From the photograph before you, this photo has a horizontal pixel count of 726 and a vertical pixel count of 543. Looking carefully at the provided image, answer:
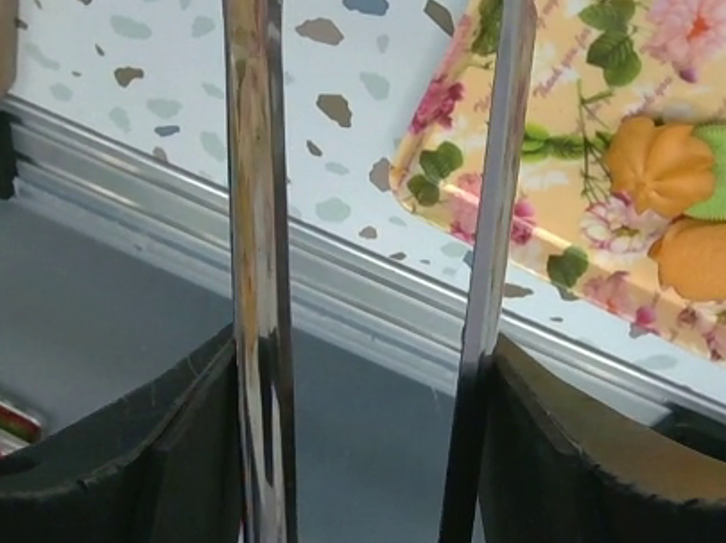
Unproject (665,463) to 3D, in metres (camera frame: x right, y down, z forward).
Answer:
(0.032, 0.020, 0.075)

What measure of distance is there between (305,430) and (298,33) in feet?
1.104

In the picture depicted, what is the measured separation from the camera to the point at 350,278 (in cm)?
40.1

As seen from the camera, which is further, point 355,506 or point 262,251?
point 355,506

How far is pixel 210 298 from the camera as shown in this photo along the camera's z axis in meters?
0.456

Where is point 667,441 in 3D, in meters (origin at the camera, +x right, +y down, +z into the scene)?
(0.037, 0.021, 0.085)

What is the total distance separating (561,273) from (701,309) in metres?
0.070

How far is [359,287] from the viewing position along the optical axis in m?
0.404

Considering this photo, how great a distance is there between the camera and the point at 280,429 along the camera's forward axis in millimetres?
123

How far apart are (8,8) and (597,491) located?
0.362 metres

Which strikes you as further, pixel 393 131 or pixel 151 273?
pixel 151 273

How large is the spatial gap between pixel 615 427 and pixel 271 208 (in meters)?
0.064

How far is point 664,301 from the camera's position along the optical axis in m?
0.335

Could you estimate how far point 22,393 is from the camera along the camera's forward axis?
0.681 metres

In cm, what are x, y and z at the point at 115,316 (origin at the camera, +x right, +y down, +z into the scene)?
(-17.9, 3.2, 51.2)

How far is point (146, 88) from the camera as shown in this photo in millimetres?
348

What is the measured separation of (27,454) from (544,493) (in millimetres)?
60

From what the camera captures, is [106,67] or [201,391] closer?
[201,391]

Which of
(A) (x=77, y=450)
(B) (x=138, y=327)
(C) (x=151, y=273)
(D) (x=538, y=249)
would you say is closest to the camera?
(A) (x=77, y=450)

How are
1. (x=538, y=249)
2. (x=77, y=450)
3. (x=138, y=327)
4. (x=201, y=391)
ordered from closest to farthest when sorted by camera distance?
(x=77, y=450)
(x=201, y=391)
(x=538, y=249)
(x=138, y=327)

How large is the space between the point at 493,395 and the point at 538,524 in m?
0.030

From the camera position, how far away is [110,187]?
0.410m

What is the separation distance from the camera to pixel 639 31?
245 mm
